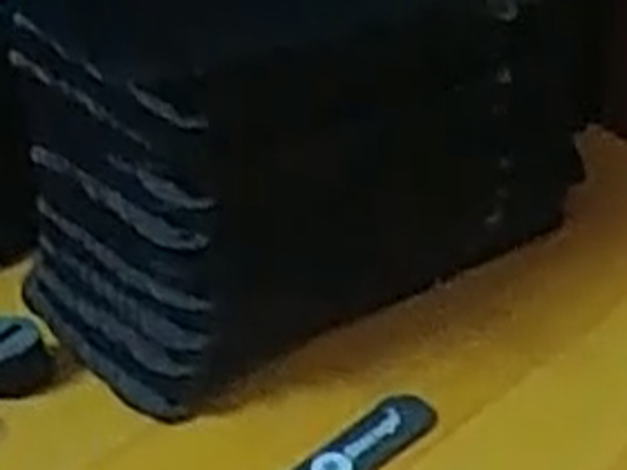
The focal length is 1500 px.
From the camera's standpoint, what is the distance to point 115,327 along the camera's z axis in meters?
0.496

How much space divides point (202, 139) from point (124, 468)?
115 mm

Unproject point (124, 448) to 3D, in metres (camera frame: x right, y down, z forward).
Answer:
(-0.062, 0.070, 0.487)

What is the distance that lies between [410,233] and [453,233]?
2.3 cm

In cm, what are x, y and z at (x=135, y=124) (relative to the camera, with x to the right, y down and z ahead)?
(-5.1, -3.2, 43.6)

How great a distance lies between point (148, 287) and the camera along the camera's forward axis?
0.476 meters

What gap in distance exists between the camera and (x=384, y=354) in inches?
20.60

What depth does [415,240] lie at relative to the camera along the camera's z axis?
544mm

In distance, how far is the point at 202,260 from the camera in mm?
472

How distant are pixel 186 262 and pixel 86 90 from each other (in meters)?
0.061

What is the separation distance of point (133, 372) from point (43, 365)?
3.5 centimetres

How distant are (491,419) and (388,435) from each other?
0.038 metres

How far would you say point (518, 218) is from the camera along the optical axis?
0.577 meters

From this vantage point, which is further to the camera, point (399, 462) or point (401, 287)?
point (401, 287)

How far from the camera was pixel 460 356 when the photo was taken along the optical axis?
53.8 cm

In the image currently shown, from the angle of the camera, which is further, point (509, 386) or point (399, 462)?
point (509, 386)

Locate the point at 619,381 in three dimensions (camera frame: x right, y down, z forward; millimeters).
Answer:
(109, 52, 528)

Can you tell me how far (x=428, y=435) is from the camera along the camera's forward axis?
0.494 meters

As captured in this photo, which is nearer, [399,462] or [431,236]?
[399,462]

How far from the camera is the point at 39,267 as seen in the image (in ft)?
1.751

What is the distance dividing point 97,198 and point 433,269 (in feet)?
0.462
